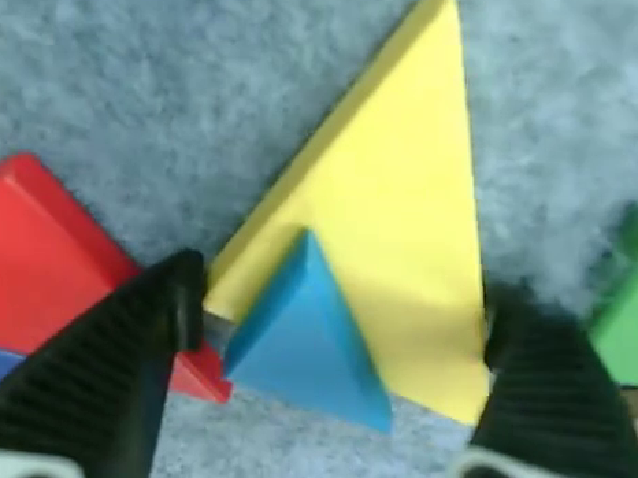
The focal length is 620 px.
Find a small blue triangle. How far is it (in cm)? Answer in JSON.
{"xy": [297, 349], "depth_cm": 10.2}
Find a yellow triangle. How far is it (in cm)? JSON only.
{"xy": [379, 182], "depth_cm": 8.9}
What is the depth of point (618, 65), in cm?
8.4
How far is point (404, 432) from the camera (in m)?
0.144
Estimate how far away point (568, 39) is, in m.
0.083
